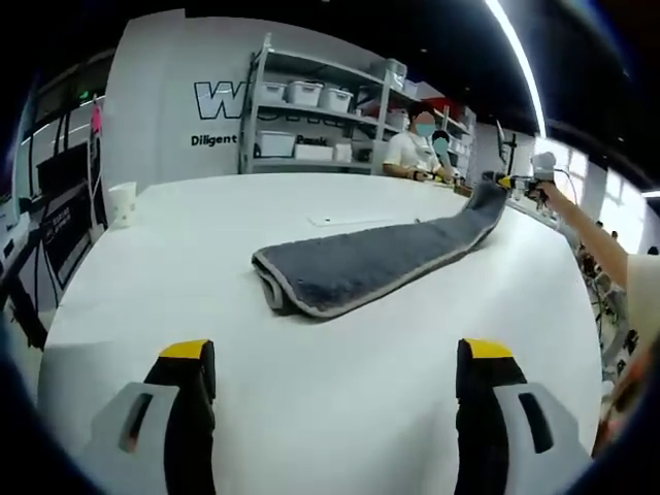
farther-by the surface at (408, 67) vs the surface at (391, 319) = 2.53 metres
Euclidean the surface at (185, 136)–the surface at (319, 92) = 1.48 metres
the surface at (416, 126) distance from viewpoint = 1.49 metres
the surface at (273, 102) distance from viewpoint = 1.59 metres
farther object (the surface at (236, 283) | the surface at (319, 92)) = the surface at (319, 92)
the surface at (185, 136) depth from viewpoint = 1.69 metres
